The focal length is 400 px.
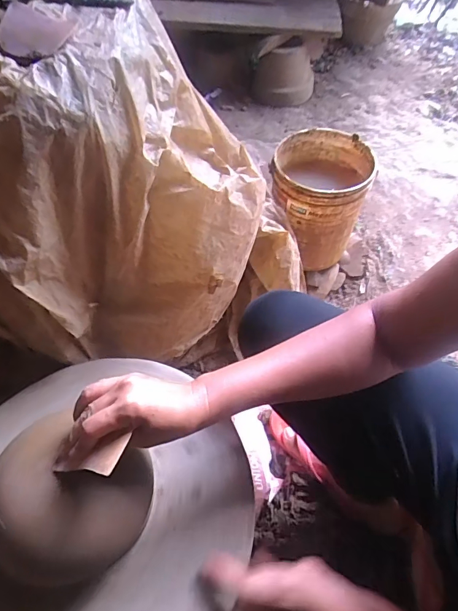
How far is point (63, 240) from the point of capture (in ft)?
1.431

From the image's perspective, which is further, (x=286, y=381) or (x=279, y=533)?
(x=279, y=533)

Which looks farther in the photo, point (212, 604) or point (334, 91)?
point (334, 91)

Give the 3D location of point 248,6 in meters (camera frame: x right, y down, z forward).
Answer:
(0.056, -0.831, 1.111)

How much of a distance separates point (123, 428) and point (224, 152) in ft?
1.554

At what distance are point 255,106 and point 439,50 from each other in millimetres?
710

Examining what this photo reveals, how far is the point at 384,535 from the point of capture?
594mm

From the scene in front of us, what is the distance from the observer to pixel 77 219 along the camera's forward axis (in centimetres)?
43.2

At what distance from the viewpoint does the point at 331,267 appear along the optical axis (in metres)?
0.804

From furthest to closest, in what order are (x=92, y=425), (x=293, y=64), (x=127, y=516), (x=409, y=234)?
(x=293, y=64), (x=409, y=234), (x=127, y=516), (x=92, y=425)

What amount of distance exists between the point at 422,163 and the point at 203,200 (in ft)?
2.362

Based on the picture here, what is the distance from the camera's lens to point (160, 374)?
53.4cm

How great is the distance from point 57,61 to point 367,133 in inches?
35.59

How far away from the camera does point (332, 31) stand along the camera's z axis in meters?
1.047

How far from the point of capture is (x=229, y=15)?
3.581 ft

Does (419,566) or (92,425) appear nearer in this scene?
(92,425)

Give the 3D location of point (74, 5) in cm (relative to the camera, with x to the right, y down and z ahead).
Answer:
(-15.0, -29.1, 38.7)

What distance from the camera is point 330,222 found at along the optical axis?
0.687m

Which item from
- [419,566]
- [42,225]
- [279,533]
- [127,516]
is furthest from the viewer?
[279,533]

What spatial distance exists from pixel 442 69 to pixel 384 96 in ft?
0.877

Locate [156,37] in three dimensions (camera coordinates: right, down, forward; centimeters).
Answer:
(-8.1, -30.0, 44.7)

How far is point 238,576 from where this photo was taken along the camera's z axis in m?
0.366

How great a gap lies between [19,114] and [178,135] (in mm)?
202
